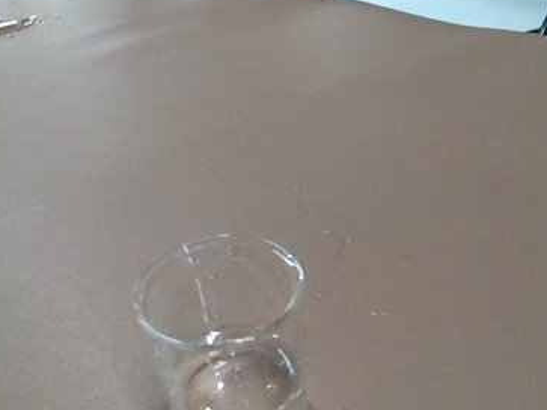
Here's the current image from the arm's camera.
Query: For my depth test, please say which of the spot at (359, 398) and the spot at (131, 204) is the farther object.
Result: the spot at (131, 204)
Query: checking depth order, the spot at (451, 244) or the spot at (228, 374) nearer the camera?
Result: the spot at (228, 374)
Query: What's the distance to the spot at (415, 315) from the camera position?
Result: 22.9 cm
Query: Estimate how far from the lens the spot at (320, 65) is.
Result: 45.0 cm
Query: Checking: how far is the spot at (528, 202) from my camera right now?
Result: 28.2 cm
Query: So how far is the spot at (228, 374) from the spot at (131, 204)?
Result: 14.5 cm
